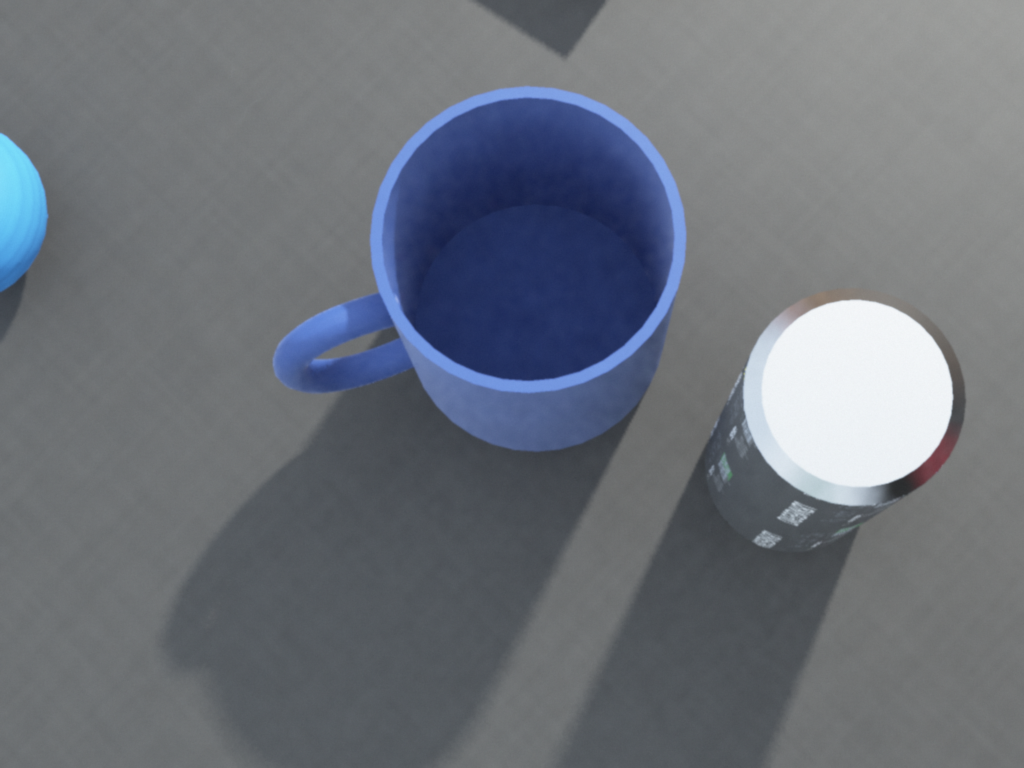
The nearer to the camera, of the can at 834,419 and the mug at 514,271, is the can.
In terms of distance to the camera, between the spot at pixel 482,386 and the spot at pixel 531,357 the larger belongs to the spot at pixel 531,357.
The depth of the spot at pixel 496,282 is 56.3 cm.
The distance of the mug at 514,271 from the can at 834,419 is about 16.8 cm.
